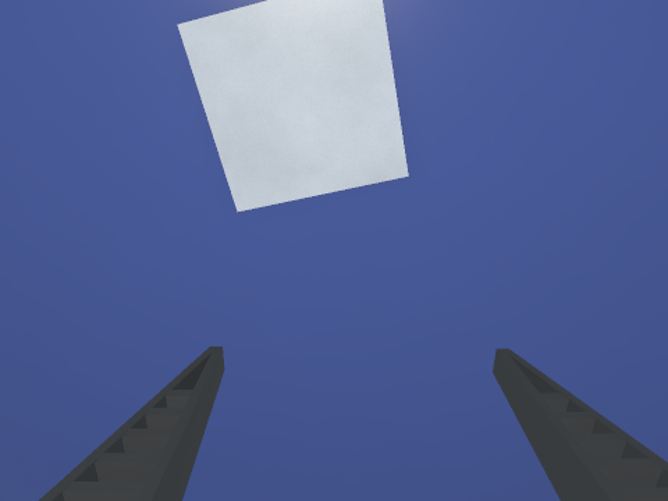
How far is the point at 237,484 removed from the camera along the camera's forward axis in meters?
0.327

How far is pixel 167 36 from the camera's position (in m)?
0.201

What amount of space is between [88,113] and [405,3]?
160 mm

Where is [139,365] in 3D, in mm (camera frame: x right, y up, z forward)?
(-125, -74, 281)

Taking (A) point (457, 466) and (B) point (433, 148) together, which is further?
(A) point (457, 466)

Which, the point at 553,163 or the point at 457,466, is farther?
the point at 457,466

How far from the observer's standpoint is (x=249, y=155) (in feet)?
0.727

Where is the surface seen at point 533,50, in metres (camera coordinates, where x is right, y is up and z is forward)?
(0.091, 0.091, 0.204)

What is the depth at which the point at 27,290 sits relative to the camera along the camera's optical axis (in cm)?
25.8

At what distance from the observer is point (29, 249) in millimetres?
247

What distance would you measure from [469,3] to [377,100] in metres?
0.056

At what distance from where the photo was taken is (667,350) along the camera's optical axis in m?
0.273

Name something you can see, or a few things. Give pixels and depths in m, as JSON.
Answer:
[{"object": "tile", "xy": [298, 98], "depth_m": 0.210}]

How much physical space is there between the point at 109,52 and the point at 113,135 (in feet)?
0.128

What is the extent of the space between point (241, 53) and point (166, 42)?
0.117 ft

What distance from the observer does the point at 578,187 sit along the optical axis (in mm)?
231

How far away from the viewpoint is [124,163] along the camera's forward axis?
226 mm
